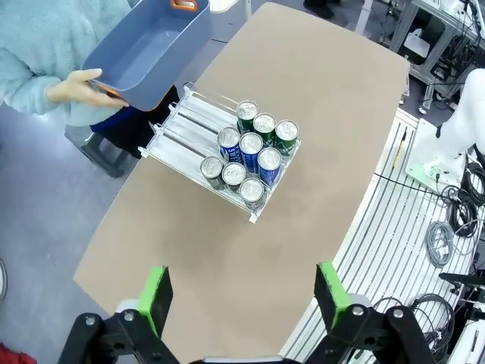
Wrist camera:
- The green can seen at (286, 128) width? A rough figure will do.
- 0.04 m.
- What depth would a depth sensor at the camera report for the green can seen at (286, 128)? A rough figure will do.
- 0.59 m.
